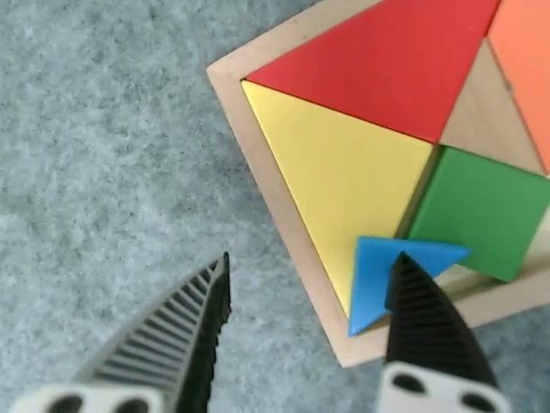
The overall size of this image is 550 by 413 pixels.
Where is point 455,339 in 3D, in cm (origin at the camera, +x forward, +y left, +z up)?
(8.7, -4.1, -2.9)

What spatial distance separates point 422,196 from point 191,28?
93 mm

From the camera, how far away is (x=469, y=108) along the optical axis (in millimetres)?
120

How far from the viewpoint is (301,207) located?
0.134m

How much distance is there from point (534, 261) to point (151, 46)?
0.470 feet

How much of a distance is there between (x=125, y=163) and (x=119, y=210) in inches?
0.70

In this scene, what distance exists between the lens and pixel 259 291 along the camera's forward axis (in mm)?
140

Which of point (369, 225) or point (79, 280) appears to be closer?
point (369, 225)

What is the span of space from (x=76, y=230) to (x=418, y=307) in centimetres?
12.4

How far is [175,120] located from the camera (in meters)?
0.134

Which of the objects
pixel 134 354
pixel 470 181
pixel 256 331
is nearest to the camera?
pixel 134 354

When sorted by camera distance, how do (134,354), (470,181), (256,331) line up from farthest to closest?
(256,331), (470,181), (134,354)

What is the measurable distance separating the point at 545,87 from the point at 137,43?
5.07 inches

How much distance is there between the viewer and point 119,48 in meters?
0.132

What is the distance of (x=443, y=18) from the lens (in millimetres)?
116

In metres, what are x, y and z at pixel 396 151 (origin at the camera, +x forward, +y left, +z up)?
(0.126, -0.040, 0.019)

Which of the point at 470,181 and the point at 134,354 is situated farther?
the point at 470,181

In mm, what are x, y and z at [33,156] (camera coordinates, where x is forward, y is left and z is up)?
(146, 90, 20)

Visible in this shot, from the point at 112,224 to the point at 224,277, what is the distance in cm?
5.8

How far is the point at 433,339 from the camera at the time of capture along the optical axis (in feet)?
0.286

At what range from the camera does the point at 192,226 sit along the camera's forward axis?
140mm

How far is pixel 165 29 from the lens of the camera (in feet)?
0.421

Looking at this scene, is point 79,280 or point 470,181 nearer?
point 470,181
